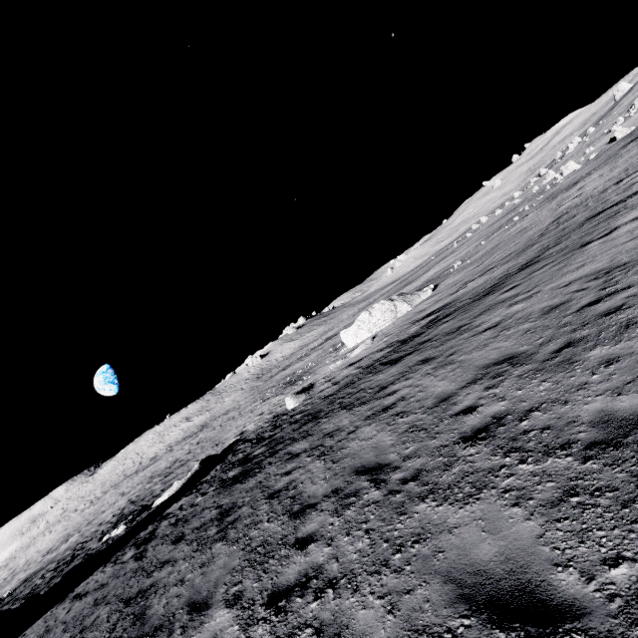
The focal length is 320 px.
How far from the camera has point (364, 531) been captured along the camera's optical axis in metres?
5.09

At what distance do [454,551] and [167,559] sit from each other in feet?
29.2

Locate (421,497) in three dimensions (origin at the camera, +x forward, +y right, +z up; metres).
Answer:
(5.02, 1.61, -2.82)

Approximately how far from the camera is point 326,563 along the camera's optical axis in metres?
4.93

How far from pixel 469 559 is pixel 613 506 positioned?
5.07 feet

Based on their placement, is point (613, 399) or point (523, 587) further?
point (613, 399)

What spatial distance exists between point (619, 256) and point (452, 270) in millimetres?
27723

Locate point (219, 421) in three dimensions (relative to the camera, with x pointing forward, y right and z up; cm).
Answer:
(4747, -1476, -1520)

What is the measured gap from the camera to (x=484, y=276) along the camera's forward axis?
19.8 metres

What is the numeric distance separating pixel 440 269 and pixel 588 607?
44.3 m

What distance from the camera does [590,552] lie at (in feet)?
9.54

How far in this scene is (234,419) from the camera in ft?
127

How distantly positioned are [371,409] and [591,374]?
6.35 metres

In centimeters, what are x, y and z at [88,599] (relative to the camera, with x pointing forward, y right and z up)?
(986, -713, -867)

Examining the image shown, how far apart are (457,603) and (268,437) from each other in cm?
1472

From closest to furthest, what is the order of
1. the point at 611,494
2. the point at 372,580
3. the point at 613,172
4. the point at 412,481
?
the point at 611,494 → the point at 372,580 → the point at 412,481 → the point at 613,172

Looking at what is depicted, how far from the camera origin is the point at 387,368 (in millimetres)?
14359

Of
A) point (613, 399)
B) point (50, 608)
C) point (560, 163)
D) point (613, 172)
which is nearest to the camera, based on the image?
point (613, 399)

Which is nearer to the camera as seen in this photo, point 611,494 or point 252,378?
point 611,494

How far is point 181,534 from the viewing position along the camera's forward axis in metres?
10.4

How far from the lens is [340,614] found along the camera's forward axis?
12.9 ft

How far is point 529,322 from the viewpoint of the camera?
8.91 m

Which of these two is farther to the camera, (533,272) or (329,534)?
(533,272)
